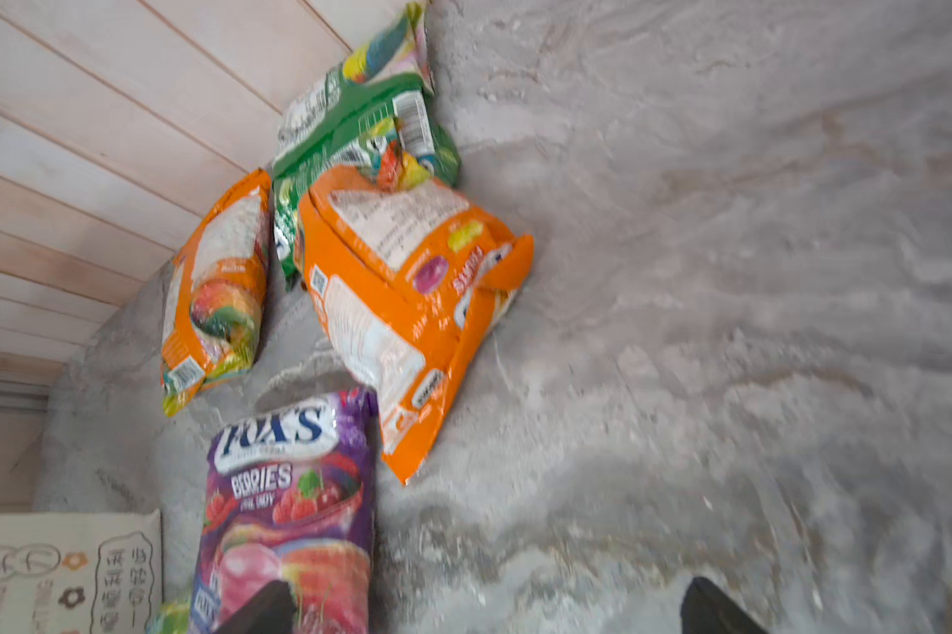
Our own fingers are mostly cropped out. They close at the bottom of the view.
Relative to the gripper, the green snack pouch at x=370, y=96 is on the left.
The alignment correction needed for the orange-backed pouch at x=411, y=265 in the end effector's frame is 0.04 metres left and 0.04 metres up.
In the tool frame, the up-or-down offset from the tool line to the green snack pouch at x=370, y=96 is 0.11 metres up.
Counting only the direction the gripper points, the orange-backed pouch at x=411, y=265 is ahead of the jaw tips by 0.12 metres.
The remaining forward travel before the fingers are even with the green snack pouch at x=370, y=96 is 0.23 metres.
